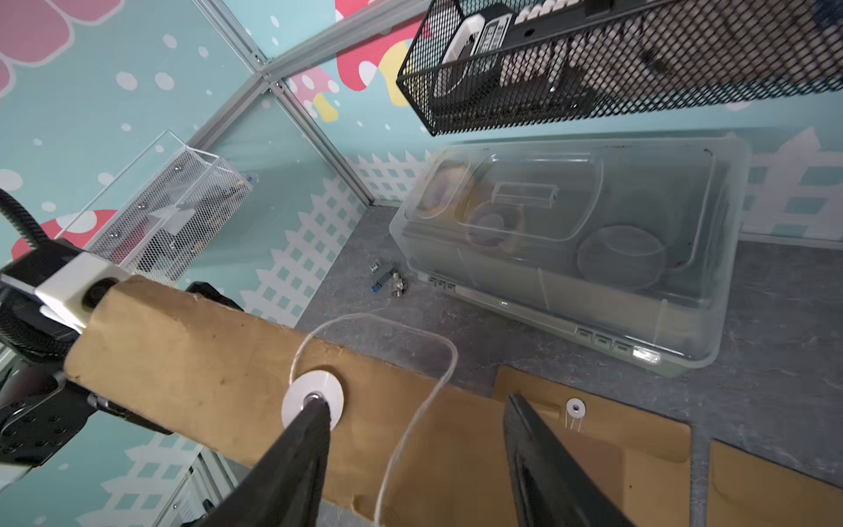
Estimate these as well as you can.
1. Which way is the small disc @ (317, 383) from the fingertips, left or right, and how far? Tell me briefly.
Around 4.1 cm to the left.
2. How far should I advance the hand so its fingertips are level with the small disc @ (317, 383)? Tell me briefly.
That'd be 2.3 cm.
